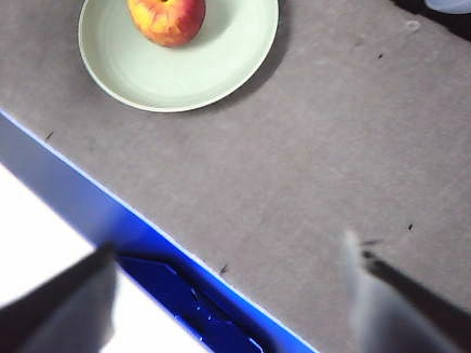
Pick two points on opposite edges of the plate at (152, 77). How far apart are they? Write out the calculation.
Real size ≈ 19.7 cm
Opposite edges: (79, 23), (277, 23)
Size in the image = 277 - 79 = 198 px
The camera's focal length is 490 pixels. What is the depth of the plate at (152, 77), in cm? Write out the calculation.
Distance from the camera = focal length · real size / size in the image = 490 · 19.7 / 198 = 48.8 cm
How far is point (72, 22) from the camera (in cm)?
52.1
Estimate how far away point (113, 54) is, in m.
0.493
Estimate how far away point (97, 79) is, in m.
0.469
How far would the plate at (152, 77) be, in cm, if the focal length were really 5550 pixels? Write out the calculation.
Distance from the camera = focal length · real size / size in the image = 5550 · 19.7 / 198 = 552.2 cm
